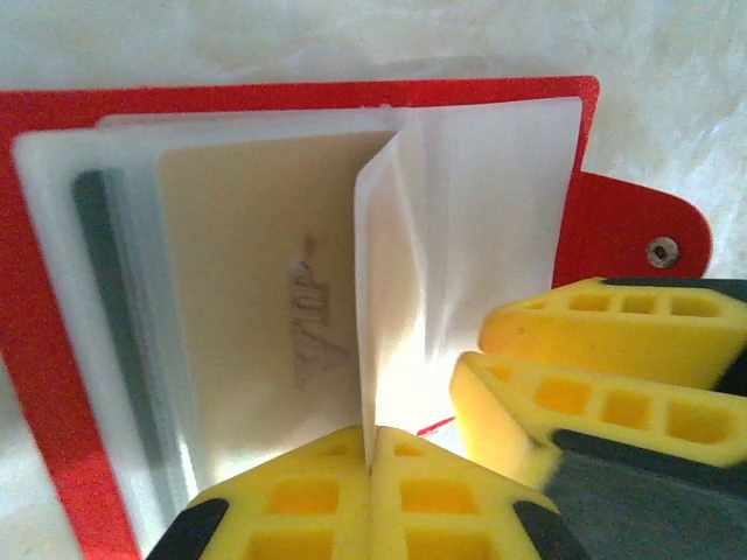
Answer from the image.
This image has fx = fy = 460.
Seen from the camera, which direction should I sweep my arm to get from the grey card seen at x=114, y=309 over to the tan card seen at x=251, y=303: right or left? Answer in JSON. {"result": "right"}
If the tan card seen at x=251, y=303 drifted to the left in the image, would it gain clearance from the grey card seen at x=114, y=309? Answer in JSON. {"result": "no"}
